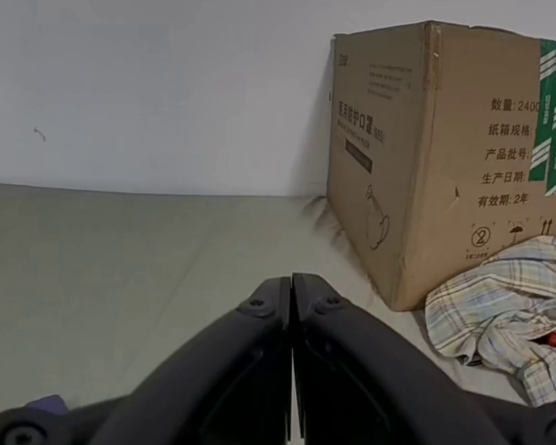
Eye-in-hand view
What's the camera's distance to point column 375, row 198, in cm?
76.9 centimeters

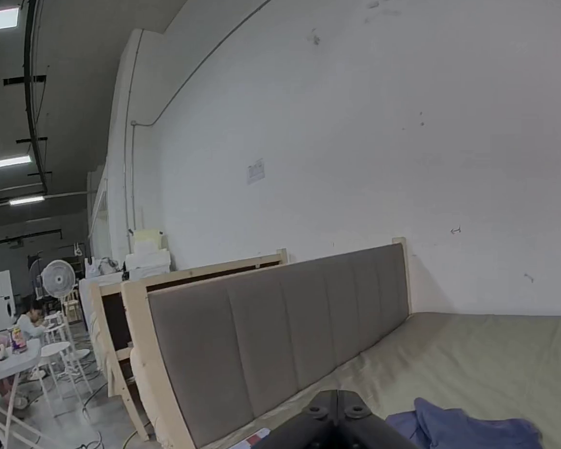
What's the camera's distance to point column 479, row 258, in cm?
98.7 centimeters

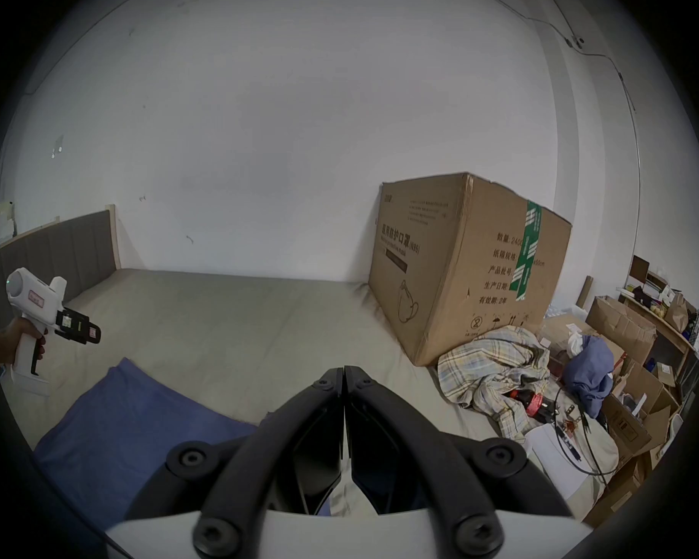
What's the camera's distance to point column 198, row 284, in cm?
80.5 centimeters

